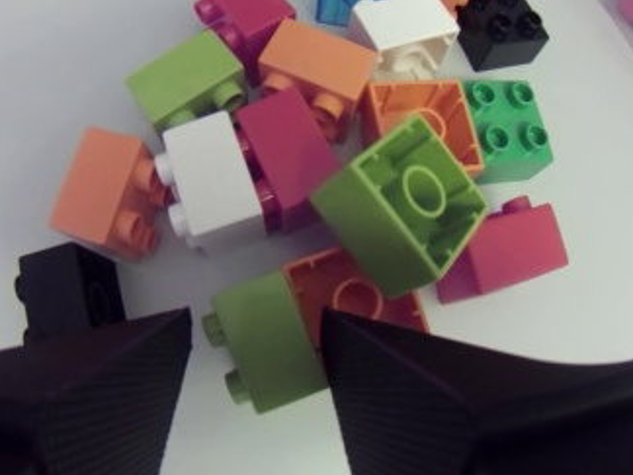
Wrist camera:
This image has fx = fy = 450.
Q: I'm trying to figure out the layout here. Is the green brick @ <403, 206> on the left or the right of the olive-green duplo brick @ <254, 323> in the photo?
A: right
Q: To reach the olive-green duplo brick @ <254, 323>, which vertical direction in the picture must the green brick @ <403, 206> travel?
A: down
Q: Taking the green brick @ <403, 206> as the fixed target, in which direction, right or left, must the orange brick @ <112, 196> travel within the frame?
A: right
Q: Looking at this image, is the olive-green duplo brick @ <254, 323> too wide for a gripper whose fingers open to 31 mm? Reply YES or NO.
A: NO
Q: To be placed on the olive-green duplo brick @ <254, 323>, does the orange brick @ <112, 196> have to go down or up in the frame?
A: down
